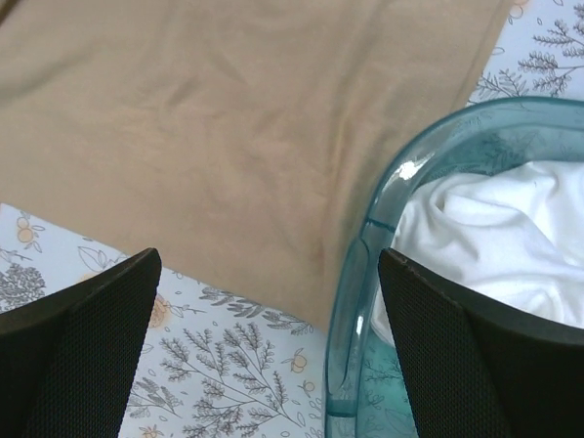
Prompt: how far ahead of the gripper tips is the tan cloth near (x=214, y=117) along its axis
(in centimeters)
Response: In the pointing direction, the distance still to close between the jaws and the tan cloth near (x=214, y=117) is 14.9 cm.

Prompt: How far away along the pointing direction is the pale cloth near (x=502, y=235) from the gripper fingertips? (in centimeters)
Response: In the gripper's forward direction, the gap from the tips to the pale cloth near (x=502, y=235) measures 3.7 cm.

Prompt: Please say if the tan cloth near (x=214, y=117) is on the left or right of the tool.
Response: The lateral correction needed for the tan cloth near (x=214, y=117) is to the left.

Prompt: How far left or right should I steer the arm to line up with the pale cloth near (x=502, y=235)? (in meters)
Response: With respect to the gripper tips, the lateral displacement of the pale cloth near (x=502, y=235) is 0.123 m right.

